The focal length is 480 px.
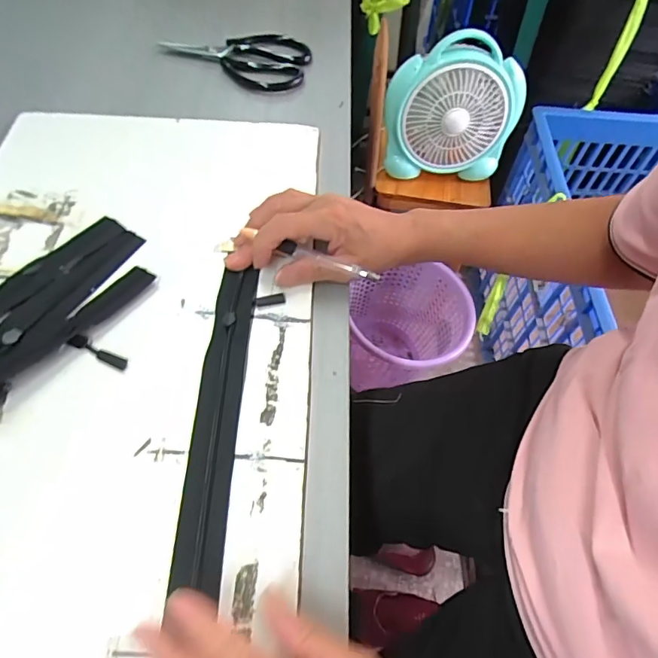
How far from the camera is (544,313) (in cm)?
91.5

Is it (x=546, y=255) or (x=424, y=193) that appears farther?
(x=424, y=193)

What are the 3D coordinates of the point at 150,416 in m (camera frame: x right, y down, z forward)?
(-0.126, 0.062, 0.334)

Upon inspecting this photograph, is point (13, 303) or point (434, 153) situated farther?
point (434, 153)

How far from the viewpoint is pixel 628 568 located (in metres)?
0.260

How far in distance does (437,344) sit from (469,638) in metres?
0.698

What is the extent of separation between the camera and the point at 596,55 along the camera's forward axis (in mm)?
1137

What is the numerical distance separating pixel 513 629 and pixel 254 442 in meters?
0.316

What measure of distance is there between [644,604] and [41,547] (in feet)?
1.124

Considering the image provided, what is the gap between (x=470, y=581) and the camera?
0.460m

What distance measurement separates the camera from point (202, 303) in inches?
15.21

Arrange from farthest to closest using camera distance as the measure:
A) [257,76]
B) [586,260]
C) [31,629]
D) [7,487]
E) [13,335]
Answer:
[257,76], [586,260], [13,335], [7,487], [31,629]

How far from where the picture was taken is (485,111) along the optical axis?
2.722 feet

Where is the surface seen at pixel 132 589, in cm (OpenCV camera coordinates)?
(-11.7, 15.4, 28.1)

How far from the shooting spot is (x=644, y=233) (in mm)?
314

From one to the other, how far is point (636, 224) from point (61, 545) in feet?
1.388

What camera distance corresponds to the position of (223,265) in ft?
1.324

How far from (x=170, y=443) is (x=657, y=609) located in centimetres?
29.4

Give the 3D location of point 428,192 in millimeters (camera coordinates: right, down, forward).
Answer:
(190, -261, 907)

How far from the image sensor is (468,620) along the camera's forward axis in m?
0.449

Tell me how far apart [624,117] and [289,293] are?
0.953m

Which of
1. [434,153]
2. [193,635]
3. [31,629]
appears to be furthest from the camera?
[434,153]

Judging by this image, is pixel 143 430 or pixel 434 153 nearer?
pixel 143 430
